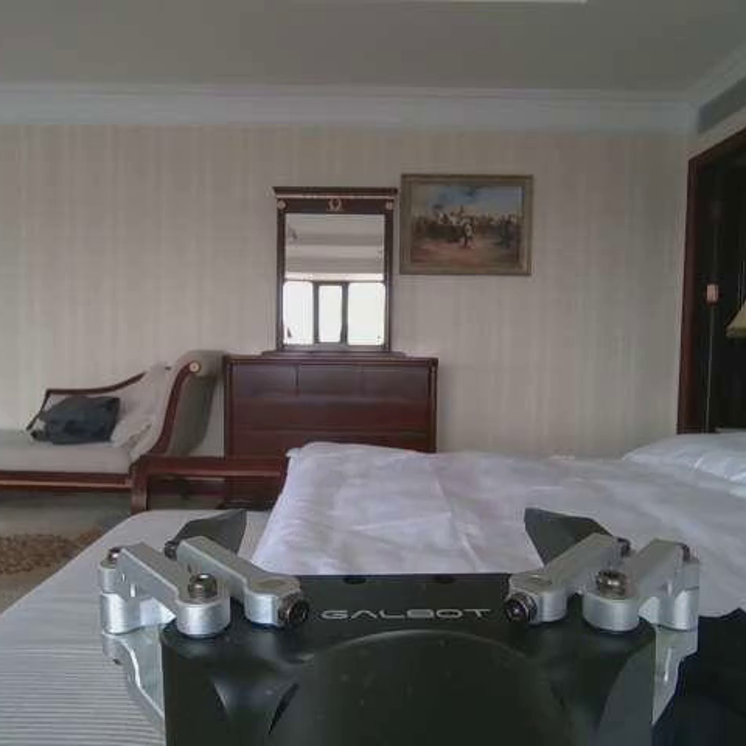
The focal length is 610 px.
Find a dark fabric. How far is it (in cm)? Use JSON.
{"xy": [80, 418], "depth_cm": 323.2}
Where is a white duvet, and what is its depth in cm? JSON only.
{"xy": [721, 505], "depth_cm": 114.2}
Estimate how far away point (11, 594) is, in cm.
220.4
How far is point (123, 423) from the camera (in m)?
3.309
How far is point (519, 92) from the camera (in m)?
3.671
